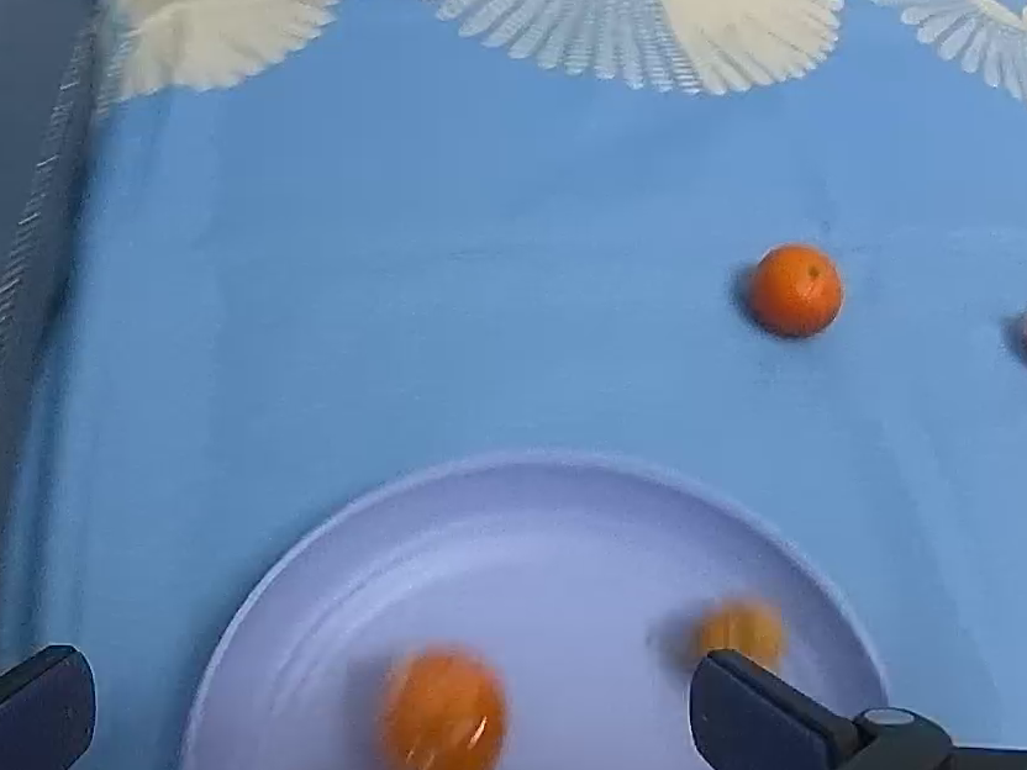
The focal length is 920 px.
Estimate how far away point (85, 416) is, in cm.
31.3
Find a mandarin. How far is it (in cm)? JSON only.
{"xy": [794, 290], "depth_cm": 34.2}
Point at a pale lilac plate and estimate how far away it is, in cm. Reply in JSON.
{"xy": [551, 549], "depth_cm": 28.5}
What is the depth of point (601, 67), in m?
0.45
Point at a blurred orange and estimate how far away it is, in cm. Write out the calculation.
Pixel: (442, 722)
Opposite edges: (375, 717), (508, 729)
Size in the image = sqrt((508 - 375)^2 + (729 - 717)^2) = 134 px
True size ≈ 3.5 cm
Depth = focal length * true size / size in the image = 920 * 3.5 / 134 = 24.0 cm
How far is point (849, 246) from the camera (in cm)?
38.1
